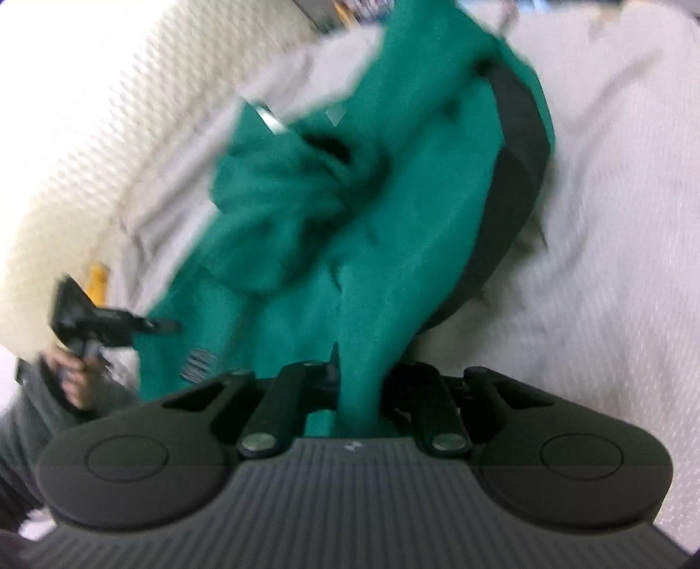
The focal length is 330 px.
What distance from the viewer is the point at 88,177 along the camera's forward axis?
802 millimetres

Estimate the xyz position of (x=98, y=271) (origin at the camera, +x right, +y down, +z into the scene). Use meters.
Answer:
(-0.908, -0.006, 0.887)

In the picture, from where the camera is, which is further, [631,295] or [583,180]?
[583,180]

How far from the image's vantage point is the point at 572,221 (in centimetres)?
17.5

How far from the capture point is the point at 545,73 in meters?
0.23

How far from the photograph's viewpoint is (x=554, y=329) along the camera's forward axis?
0.16 metres

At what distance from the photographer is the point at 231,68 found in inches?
38.79

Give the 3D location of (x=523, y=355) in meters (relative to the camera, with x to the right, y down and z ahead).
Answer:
(0.100, 0.048, 0.168)

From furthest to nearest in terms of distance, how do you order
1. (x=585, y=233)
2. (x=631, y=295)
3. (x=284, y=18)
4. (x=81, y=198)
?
1. (x=284, y=18)
2. (x=81, y=198)
3. (x=585, y=233)
4. (x=631, y=295)

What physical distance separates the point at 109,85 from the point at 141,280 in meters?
0.73

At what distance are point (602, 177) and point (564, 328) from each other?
0.11 meters

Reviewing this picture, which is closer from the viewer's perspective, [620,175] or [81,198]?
[620,175]

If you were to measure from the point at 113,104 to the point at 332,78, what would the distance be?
2.604 feet

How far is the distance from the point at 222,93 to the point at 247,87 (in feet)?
1.07

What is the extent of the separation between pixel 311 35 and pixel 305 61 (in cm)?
55.4

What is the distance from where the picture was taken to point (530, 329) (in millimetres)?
171

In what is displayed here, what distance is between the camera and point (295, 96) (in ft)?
2.45

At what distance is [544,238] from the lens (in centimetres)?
18.4

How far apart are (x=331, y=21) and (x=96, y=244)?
1349mm

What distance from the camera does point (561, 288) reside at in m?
0.17

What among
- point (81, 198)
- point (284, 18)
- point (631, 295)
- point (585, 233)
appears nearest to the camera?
point (631, 295)

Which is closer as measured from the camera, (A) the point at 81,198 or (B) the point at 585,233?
(B) the point at 585,233

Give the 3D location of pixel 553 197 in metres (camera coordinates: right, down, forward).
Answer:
(0.140, -0.053, 0.194)
